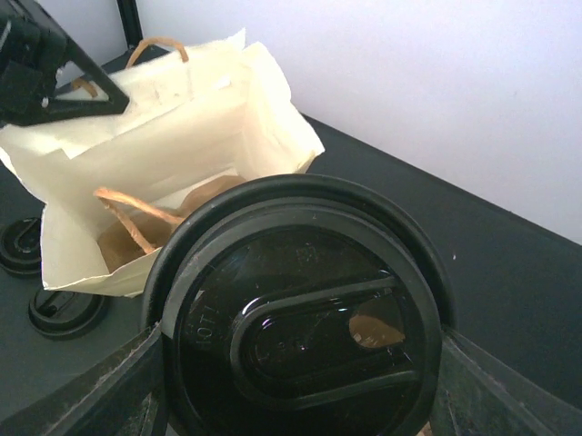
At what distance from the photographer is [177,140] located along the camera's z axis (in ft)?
1.102

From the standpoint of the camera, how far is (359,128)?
2.360ft

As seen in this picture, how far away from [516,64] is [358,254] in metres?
0.569

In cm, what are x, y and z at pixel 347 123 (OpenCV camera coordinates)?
(12.4, -19.5, 72.9)

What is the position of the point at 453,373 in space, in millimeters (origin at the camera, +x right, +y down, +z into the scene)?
(39, 37, 84)

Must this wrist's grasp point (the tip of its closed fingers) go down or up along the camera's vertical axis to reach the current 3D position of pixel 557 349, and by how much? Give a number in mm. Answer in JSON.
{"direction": "down", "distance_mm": 151}

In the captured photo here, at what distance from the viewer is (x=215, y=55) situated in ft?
0.949

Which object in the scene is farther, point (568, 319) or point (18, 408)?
point (568, 319)

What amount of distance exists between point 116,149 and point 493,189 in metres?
0.637

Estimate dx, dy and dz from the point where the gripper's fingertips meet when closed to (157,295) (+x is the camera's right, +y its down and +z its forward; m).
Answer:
(-0.039, -0.012, 0.003)

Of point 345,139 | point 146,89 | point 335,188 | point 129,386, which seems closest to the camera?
point 129,386

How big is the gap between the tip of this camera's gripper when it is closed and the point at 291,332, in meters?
0.004

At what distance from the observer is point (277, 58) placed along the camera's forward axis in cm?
71.0

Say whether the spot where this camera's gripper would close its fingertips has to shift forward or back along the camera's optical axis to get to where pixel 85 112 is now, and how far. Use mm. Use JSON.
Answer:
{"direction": "forward", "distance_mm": 157}

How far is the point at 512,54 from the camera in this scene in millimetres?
501

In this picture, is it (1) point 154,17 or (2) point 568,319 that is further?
(1) point 154,17

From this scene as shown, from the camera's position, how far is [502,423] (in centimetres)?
6.5

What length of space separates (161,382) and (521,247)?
0.669m

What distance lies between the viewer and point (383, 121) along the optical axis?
0.681 meters

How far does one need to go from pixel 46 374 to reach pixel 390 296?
462mm

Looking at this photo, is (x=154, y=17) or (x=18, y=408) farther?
(x=154, y=17)

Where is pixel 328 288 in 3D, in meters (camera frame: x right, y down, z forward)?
(0.011, 0.018, 0.091)

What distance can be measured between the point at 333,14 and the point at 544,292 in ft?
1.860

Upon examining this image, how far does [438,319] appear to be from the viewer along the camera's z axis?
0.297ft

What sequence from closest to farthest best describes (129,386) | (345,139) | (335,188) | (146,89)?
(129,386), (335,188), (146,89), (345,139)

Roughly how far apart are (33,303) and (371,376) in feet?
1.509

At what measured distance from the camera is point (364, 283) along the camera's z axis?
90 millimetres
